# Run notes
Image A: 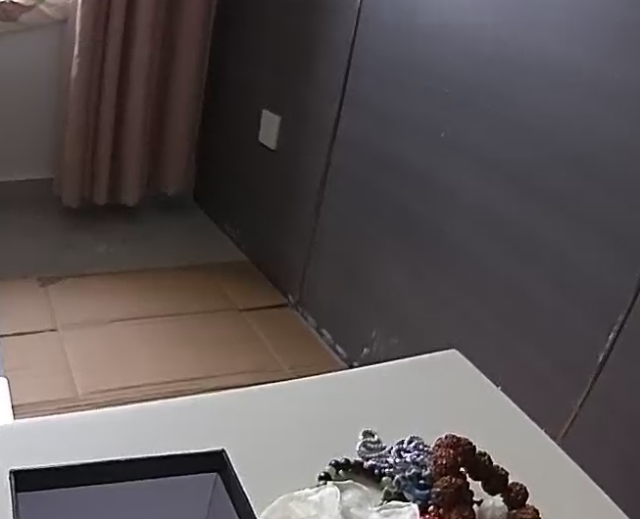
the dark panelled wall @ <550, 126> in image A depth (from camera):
81.3cm
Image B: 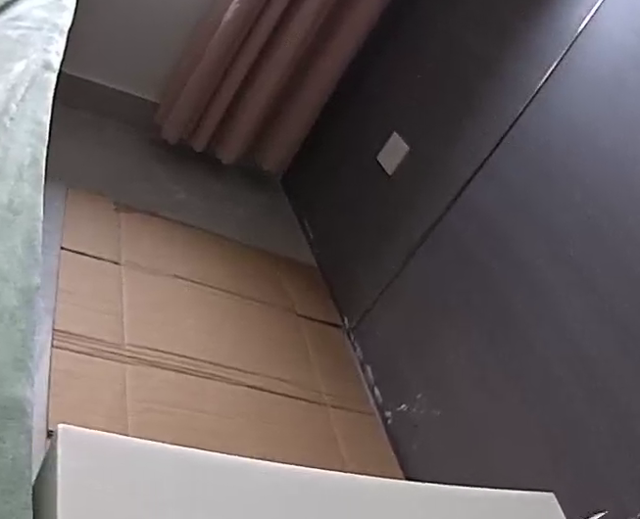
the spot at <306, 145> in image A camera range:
135.3cm
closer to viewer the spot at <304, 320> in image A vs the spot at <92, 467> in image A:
the spot at <92, 467> in image A
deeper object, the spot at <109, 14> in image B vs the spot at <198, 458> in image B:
the spot at <109, 14> in image B
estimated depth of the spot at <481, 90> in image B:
126.3cm
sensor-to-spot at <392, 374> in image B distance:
124.1cm
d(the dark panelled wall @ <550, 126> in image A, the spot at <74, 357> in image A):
92.7cm
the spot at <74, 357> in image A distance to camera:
108.0cm
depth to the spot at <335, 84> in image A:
124.5cm
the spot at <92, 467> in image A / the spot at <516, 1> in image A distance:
87.3cm
